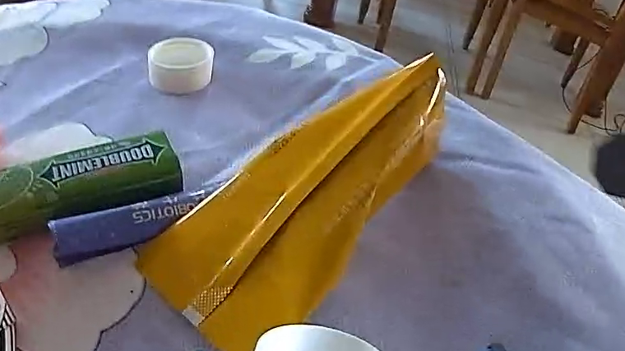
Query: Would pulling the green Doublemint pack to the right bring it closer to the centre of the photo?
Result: yes
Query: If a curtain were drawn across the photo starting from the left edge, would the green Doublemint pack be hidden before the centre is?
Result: yes
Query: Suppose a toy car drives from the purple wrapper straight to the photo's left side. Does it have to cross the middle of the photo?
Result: no
